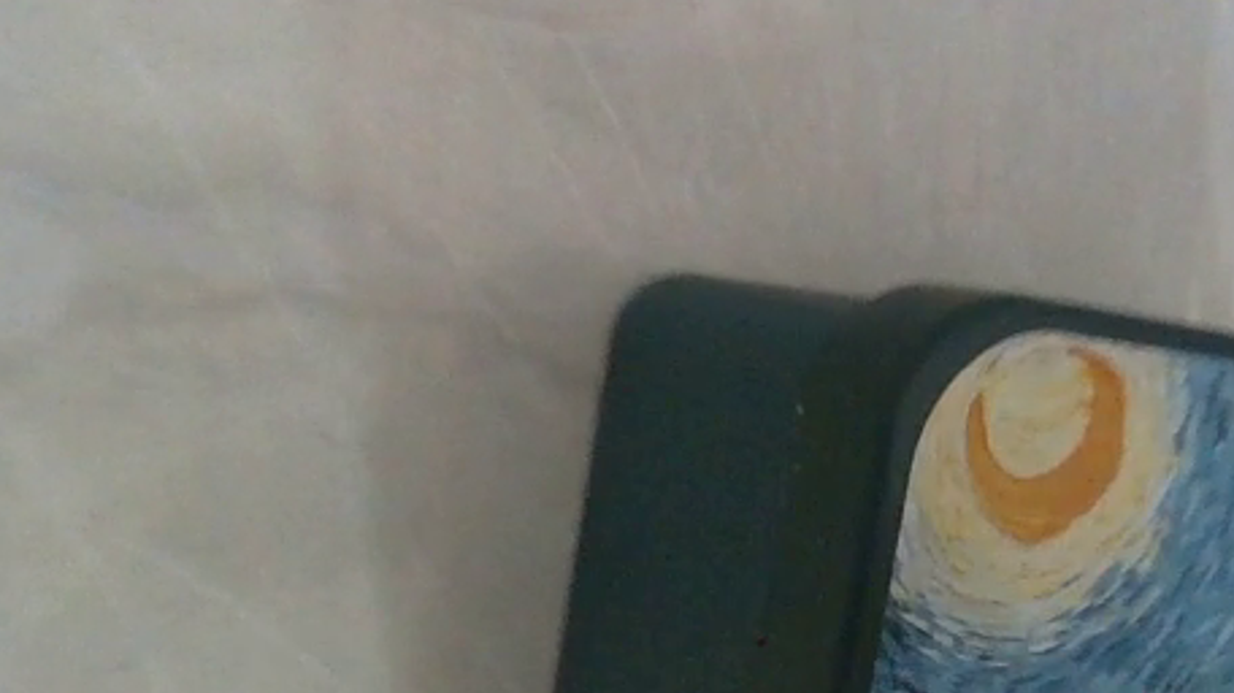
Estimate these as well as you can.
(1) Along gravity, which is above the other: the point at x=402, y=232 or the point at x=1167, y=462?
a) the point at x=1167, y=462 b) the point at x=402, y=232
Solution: a) the point at x=1167, y=462
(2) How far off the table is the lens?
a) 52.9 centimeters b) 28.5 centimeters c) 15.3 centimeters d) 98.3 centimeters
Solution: c) 15.3 centimeters
